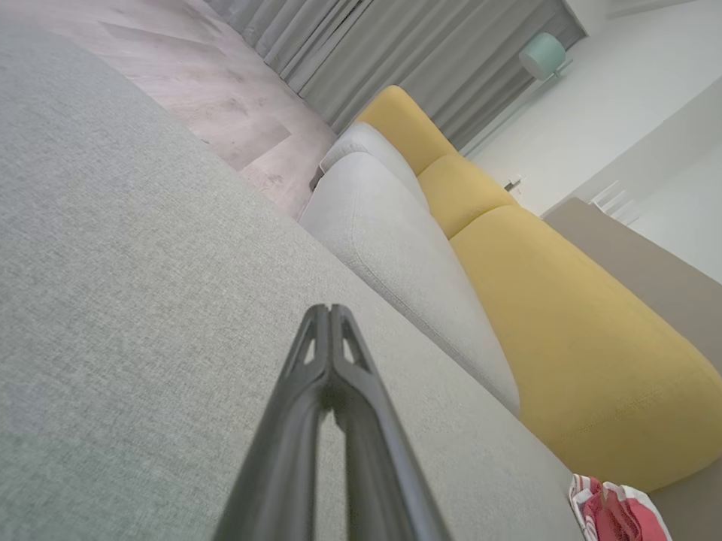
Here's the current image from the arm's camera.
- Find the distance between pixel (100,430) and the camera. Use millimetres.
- 128 millimetres
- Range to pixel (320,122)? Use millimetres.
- 3193 millimetres
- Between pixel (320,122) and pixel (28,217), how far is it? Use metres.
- 3.286 metres
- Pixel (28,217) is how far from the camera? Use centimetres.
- 16.0 centimetres
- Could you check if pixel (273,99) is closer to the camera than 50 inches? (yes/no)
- No
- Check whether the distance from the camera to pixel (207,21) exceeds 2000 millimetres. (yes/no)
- Yes
